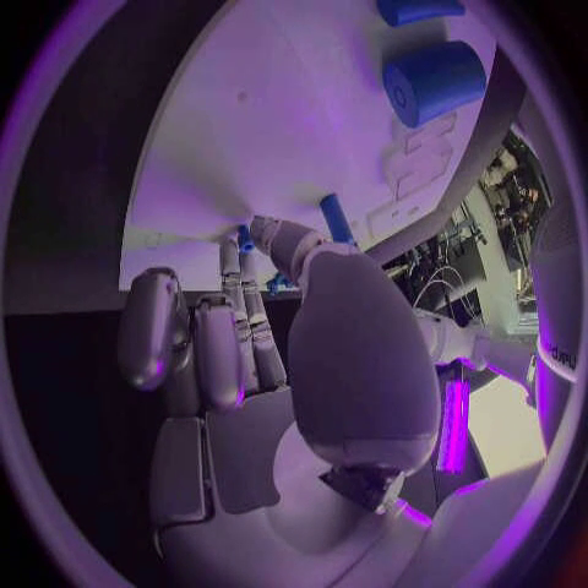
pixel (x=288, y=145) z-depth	8.5 cm
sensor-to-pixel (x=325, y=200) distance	12.4 cm
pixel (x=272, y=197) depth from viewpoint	12.0 cm
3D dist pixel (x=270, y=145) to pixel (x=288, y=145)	1.2 cm
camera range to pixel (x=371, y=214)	19.7 cm
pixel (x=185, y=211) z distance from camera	9.4 cm
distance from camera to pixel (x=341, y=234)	11.7 cm
